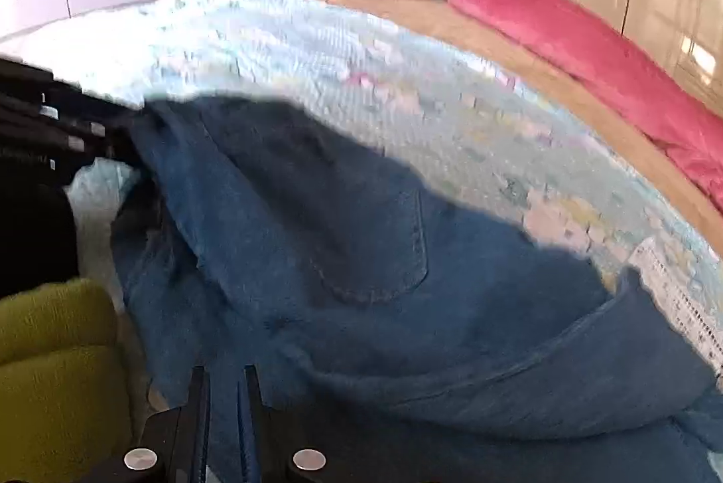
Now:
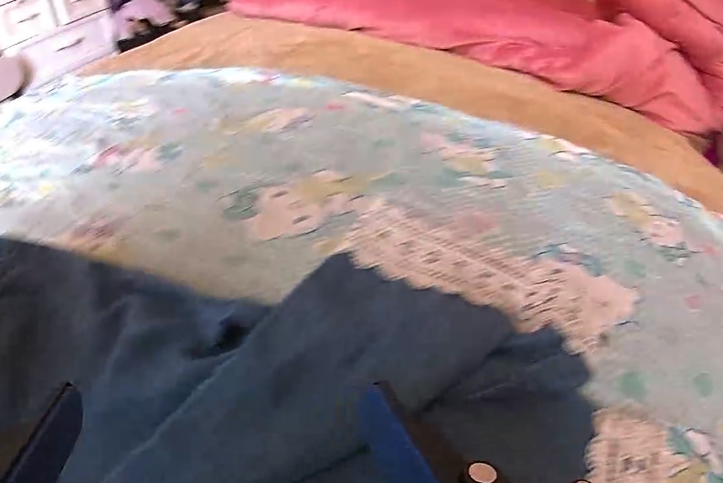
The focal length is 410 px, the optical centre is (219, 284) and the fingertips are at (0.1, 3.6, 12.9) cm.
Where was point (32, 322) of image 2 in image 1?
[331, 182]
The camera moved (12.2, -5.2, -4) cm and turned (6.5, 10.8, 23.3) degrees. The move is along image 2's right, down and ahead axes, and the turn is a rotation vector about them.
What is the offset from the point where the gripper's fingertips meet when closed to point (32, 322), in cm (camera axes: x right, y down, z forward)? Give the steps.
In image 1: (331, 182)
Lens distortion: too large to triangulate
Depth ≈ 25.6 cm
Right of the camera ≈ -12.7 cm
Down from the camera ≈ 2.6 cm
Offset = (right, down, depth) - fingertips = (-12.7, 2.6, 25.6) - (0.1, 3.6, 12.9) = (-12.8, -1.0, 12.7) cm
Between the fingers? no
